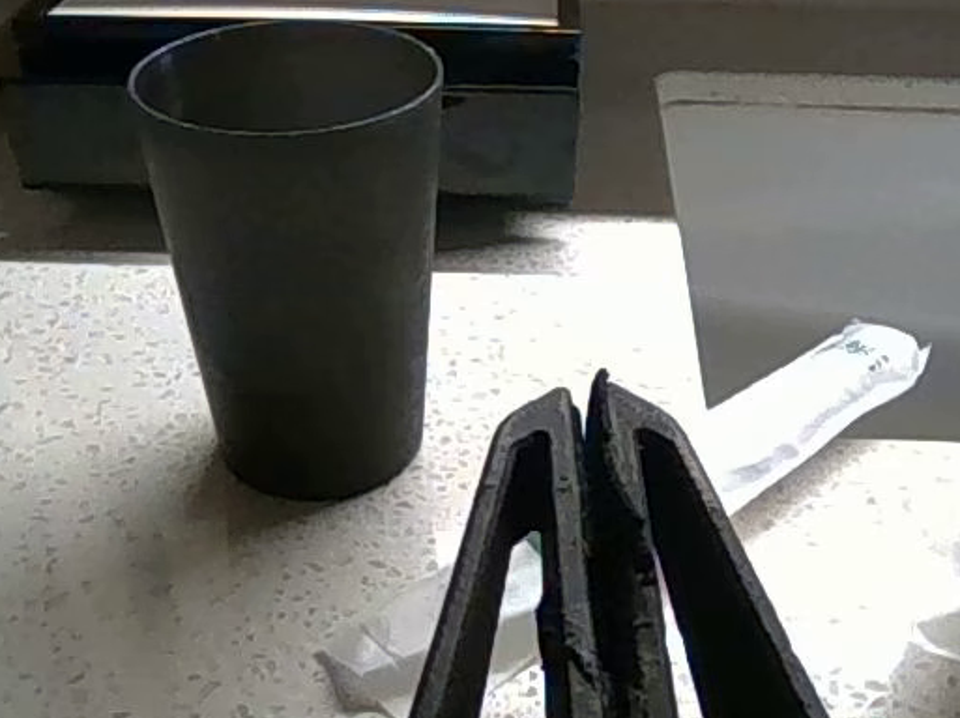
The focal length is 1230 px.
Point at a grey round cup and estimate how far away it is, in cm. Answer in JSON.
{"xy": [337, 189], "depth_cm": 29.6}
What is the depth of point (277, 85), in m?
0.348
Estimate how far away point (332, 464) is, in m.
0.336
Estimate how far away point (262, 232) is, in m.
0.299
